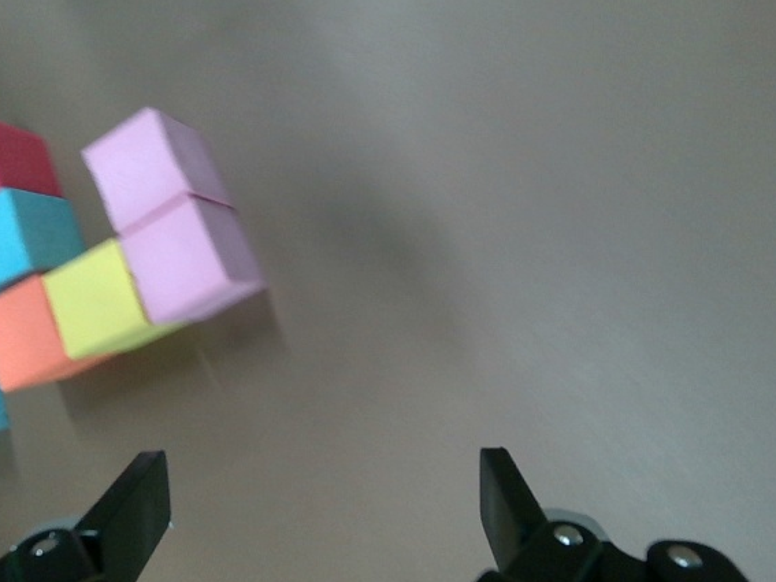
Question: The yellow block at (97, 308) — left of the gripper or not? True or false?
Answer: true

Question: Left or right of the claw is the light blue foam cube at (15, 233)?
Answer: left

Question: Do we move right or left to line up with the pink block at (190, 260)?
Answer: left

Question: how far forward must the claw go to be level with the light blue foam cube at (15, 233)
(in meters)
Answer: 0.204 meters

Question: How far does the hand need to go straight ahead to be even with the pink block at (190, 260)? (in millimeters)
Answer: 164 millimeters

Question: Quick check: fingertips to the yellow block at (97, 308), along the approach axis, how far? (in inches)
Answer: 6.9 inches

